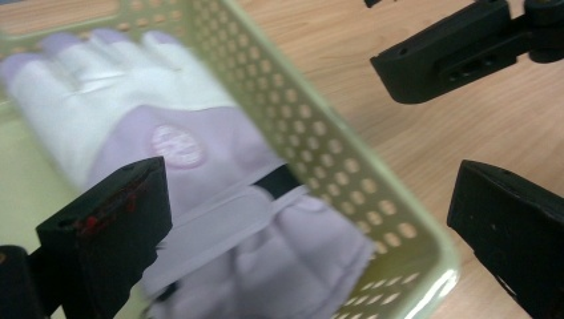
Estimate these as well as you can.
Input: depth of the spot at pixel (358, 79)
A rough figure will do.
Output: ~309 millimeters
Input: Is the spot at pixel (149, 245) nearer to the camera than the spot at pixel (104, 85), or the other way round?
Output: the spot at pixel (149, 245)
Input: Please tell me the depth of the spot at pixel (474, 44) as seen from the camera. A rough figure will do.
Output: ~87 millimeters
